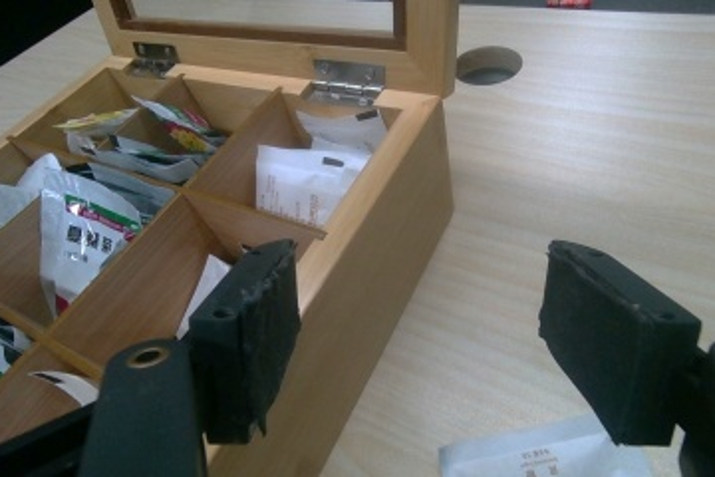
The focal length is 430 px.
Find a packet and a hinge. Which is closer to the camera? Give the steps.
Packet: at (567, 450), depth ≈ 15.6 cm
Hinge: at (350, 82), depth ≈ 19.6 cm
Compare the depths: 15.6 < 19.6
Closer to the camera: packet
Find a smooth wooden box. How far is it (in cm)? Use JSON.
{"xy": [364, 255], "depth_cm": 15.5}
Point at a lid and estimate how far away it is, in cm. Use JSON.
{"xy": [269, 36], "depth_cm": 20.9}
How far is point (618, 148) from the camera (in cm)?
24.2
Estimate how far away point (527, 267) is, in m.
0.207
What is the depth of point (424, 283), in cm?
21.3
